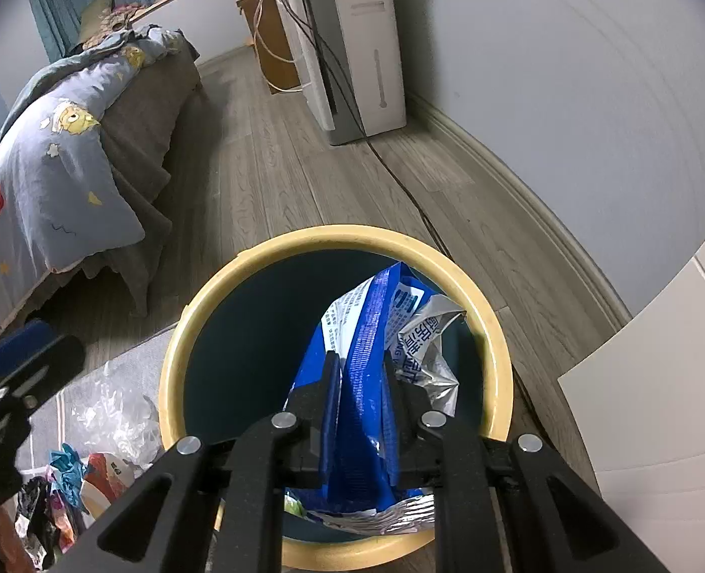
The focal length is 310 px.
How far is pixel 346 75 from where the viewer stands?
0.64 m

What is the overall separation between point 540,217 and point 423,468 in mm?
568

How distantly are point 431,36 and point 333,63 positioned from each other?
248 mm

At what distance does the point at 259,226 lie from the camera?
2.237 ft

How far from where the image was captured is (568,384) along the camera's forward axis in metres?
0.35

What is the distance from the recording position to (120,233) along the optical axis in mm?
469

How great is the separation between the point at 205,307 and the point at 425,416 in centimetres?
22.0

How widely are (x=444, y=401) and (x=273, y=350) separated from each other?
232mm

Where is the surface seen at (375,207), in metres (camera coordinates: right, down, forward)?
(0.049, -0.170, 0.649)

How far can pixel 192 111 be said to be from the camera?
4.390ft

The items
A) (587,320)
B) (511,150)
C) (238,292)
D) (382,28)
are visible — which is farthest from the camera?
(382,28)

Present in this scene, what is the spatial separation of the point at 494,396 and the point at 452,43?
2.247 feet

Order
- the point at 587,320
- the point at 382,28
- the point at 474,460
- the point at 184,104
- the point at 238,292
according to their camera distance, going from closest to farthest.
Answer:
the point at 474,460 < the point at 238,292 < the point at 587,320 < the point at 382,28 < the point at 184,104

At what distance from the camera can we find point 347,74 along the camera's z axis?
0.64 meters

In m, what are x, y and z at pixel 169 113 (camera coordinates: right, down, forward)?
(-0.747, -0.700, 0.943)

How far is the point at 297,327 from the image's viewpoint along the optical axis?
0.32 metres

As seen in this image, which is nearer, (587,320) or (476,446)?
(476,446)

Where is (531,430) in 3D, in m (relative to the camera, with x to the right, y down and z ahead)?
(0.262, 0.210, 0.361)

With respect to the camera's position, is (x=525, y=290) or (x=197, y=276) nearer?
(x=525, y=290)

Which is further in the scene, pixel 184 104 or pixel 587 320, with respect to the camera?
pixel 184 104

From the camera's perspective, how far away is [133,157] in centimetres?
58.5

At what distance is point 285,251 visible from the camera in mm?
262

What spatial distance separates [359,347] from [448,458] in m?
0.06
